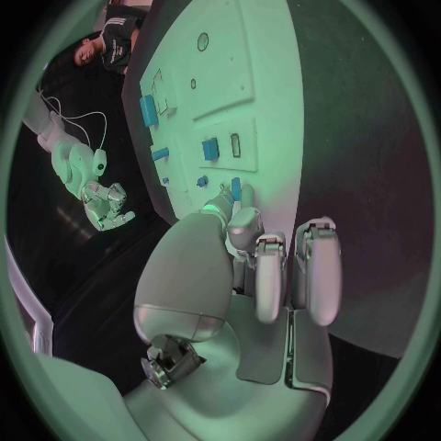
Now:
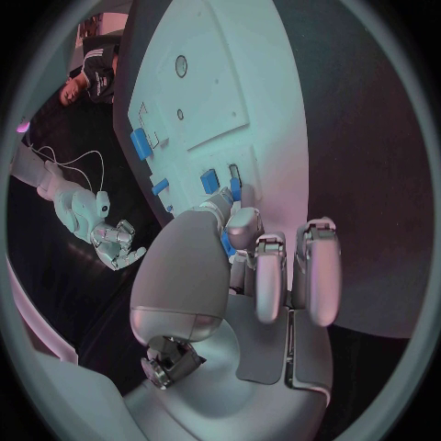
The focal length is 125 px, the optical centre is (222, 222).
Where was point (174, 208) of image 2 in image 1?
[169, 180]
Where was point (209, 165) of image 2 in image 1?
[212, 134]
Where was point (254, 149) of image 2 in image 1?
[256, 122]
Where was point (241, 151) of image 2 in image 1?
[244, 122]
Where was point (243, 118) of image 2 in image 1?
[250, 92]
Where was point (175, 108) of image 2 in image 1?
[190, 78]
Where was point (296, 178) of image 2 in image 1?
[291, 154]
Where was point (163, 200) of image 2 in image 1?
[160, 171]
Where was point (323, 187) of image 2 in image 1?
[316, 166]
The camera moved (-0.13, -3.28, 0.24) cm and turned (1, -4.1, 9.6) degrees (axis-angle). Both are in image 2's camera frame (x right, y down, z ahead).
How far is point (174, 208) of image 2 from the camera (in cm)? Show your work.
Match in image 1: (169, 180)
Lens distortion: too large to triangulate
Depth ≈ 31.7 cm
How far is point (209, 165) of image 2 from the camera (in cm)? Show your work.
Match in image 1: (212, 134)
Lens distortion: too large to triangulate
Depth ≈ 15.7 cm
